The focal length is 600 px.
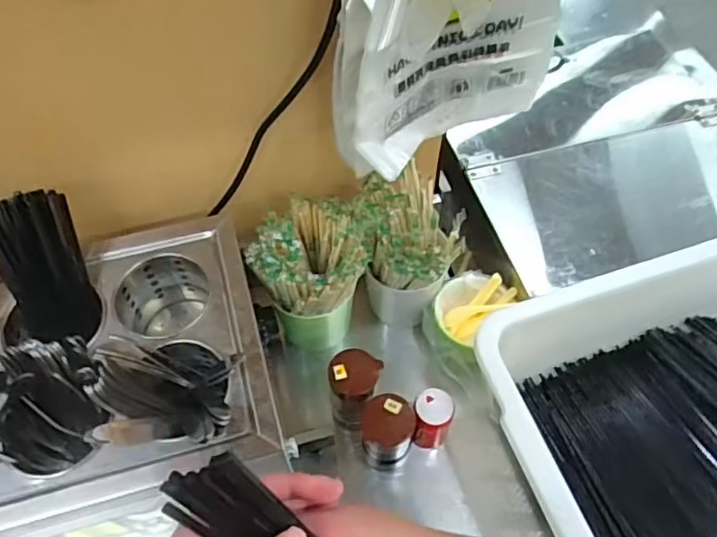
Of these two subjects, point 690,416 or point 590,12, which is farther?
point 590,12

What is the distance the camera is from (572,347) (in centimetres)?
79.3

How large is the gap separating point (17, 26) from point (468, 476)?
747 mm

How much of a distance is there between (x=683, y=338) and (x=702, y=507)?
222mm

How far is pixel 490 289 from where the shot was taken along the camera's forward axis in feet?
2.683

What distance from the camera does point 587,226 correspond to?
0.821m

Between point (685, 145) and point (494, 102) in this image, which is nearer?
point (494, 102)

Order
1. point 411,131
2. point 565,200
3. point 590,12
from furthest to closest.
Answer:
point 590,12 → point 565,200 → point 411,131

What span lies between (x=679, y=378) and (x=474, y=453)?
0.282m

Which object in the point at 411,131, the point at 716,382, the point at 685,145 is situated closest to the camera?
the point at 411,131

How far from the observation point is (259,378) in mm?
582

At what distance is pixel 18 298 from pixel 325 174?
0.374 meters

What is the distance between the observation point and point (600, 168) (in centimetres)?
89.4

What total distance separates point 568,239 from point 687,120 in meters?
0.347

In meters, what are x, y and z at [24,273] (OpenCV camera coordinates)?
(-0.351, 0.005, 0.635)

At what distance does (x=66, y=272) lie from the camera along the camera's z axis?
636mm

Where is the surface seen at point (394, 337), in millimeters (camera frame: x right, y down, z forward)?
(60, 114, 995)

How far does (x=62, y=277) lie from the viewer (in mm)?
638

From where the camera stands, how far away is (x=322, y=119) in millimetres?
697

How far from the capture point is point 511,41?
64.7 centimetres

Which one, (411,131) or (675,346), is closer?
(411,131)

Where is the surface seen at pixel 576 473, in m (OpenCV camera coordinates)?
(0.252, 0.236, 0.696)

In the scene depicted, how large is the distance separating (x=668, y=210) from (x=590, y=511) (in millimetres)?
566
